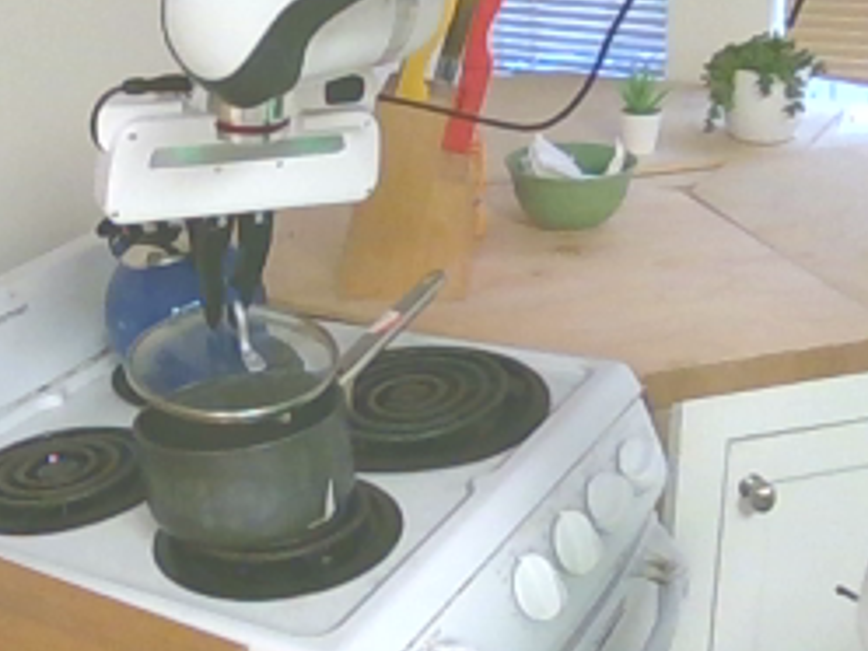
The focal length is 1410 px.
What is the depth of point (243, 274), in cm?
100.3
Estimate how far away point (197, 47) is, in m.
0.765
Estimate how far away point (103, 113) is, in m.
0.911
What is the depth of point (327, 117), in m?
0.943
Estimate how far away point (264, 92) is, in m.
0.768
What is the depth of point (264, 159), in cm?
95.6
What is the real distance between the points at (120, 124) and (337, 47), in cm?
19.0
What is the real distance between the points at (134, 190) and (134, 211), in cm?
1.5
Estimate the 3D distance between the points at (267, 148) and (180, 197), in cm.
6.8
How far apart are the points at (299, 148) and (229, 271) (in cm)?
10.2
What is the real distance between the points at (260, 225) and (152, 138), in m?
0.113
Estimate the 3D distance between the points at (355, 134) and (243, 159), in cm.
8.0
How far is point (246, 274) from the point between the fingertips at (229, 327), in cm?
5.0
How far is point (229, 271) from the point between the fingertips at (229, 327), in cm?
5.4
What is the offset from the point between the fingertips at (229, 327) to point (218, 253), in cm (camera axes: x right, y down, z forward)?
-0.6, -5.1, -4.9
